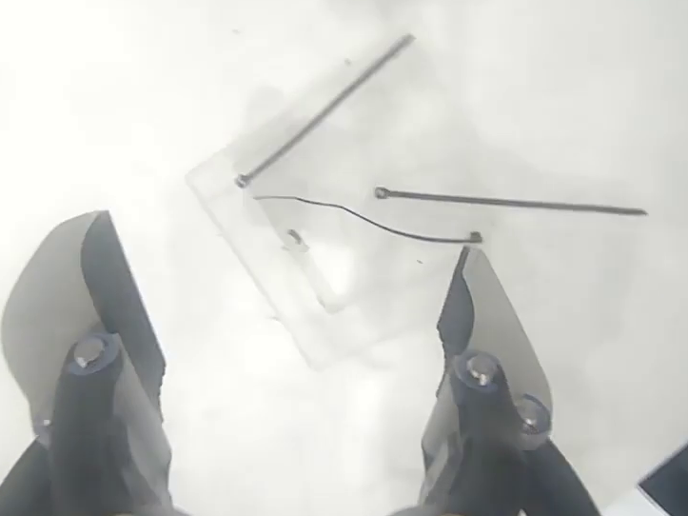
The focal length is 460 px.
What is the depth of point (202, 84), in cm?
19.6
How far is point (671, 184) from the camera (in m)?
0.172
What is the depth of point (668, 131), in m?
0.167
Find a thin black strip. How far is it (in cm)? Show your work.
Location: (244, 180)
Opposite edges: (238, 185), (413, 36)
Size in pixels = √((413 - 238)² + (185 - 36)²) = 230 px
True size ≈ 9.4 cm
Depth = focal length × true size / size in pixels = 460 × 9.4 / 230 = 18.8 cm
